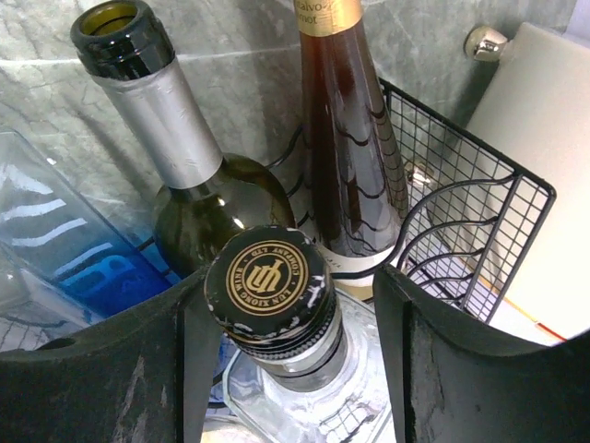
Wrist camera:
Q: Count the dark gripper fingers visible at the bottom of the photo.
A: There are two gripper fingers.
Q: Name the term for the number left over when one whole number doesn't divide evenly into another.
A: The remainder
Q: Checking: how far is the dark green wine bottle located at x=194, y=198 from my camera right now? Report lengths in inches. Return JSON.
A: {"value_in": 7.2}
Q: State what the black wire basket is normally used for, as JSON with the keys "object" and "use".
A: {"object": "black wire basket", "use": "holding and organising items"}
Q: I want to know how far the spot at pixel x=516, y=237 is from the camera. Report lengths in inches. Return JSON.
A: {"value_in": 9.6}
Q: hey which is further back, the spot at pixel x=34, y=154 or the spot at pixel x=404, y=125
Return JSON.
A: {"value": "spot at pixel x=404, y=125"}
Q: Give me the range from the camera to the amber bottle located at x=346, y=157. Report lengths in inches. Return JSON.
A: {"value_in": 9.1}
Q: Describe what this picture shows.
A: Several bottles stand in and around a black wire basket against a grey marbled wall, with a dark gripper reaching around a bottle that has a black cap with gold markings.
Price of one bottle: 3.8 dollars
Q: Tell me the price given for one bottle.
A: One bottle costs 3.8 dollars.
